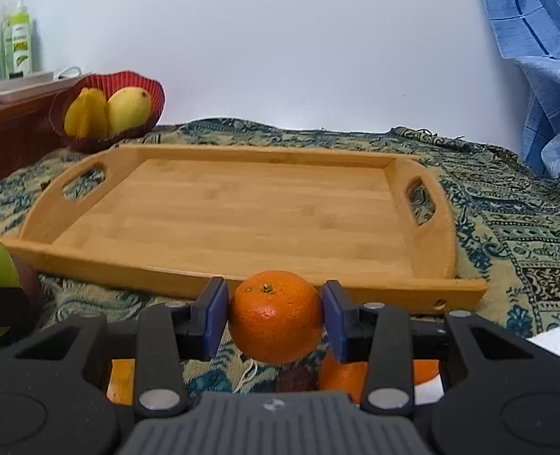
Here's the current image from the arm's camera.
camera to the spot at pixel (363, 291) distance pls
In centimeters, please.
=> About 23.8 cm.
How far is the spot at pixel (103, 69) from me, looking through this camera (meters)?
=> About 0.815 m.
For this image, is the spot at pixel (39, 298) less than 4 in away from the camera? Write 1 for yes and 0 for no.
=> 0
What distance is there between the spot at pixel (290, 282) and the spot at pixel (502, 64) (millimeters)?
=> About 813 mm apart.
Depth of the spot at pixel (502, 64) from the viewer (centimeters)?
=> It's roughly 69.3 cm from the lens.
